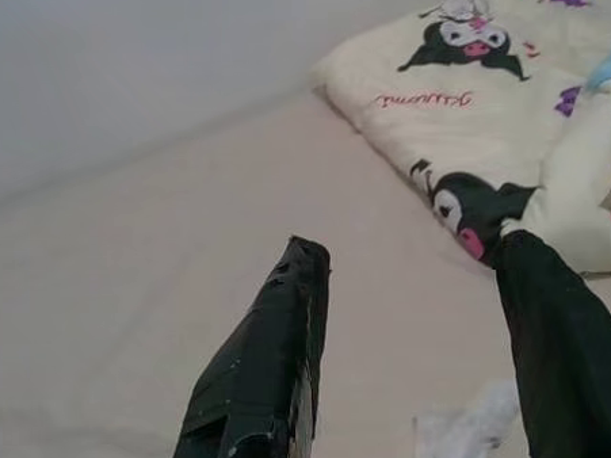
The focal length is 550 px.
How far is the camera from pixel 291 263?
3.77 inches

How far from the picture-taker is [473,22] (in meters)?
0.946

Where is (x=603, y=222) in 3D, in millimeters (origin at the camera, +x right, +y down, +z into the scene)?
(307, -6, 544)

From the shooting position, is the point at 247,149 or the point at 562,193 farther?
the point at 247,149

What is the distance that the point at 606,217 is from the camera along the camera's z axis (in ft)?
1.785

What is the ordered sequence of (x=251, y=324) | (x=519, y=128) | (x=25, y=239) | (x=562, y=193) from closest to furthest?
1. (x=251, y=324)
2. (x=562, y=193)
3. (x=519, y=128)
4. (x=25, y=239)

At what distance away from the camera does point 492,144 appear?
71.5 centimetres

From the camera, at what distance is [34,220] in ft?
3.019

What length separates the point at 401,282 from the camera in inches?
25.53

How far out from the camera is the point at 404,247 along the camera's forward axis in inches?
27.25

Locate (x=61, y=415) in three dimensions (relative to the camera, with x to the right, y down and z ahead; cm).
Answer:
(-25.8, 19.8, 62.3)

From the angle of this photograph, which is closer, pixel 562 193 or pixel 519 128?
pixel 562 193

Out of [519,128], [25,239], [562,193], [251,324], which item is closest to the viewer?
[251,324]

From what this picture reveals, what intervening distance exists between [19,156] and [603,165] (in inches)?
34.20

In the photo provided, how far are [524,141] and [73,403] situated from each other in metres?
0.625

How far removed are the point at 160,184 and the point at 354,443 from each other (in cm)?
55.2

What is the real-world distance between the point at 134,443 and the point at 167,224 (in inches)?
13.52

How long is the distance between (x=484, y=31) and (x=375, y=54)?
195 millimetres

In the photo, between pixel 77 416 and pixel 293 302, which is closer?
pixel 293 302

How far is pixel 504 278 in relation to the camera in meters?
0.105

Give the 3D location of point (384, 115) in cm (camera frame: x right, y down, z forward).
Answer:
(11.9, -17.2, 82.6)

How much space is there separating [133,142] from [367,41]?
1.469ft

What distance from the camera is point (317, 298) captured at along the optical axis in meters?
0.093
